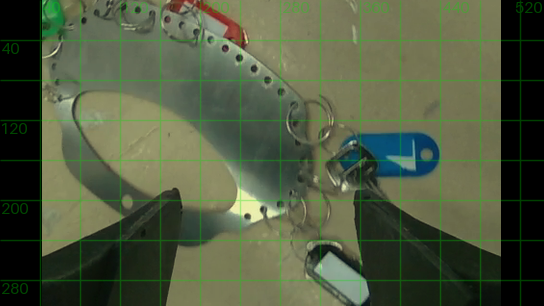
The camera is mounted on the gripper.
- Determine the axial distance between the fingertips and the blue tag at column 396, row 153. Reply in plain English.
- About 4.7 cm along the axis.
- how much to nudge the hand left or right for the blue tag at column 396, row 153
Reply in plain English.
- For the blue tag at column 396, row 153: 6.4 cm to the right.
